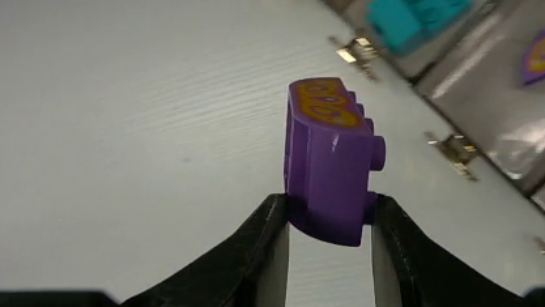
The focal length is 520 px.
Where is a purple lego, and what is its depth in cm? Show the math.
Location: (332, 156)
Opposite edges: (284, 158), (383, 164)
Size in pixels = √((383 - 284)² + (164 - 158)²) = 99 px
Physical size ≈ 2.7 cm
Depth = focal length · physical size / size in pixels = 520 · 2.7 / 99 = 14.2 cm
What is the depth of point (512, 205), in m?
0.305
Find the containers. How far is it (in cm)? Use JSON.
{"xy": [464, 72], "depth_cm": 31.6}
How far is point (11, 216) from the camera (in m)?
0.408
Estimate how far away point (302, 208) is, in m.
0.139
